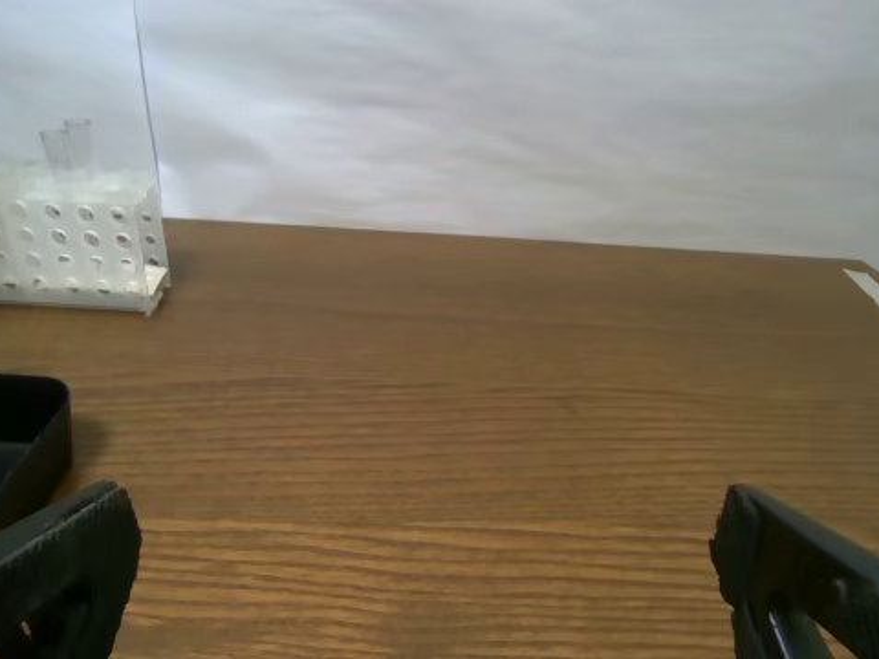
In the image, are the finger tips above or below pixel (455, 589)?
above
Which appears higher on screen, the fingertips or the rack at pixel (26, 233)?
the rack at pixel (26, 233)
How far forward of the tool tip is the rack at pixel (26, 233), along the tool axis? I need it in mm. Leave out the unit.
322
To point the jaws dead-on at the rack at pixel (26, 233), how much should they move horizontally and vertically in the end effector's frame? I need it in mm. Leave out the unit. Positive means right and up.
(-284, -61)
